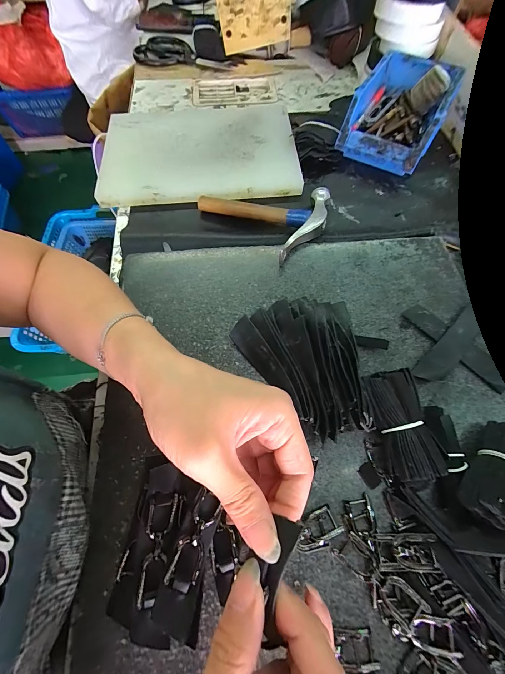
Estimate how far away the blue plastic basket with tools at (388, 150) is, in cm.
42.8
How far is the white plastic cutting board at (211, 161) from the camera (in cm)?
44.0
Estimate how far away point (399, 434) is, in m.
0.233
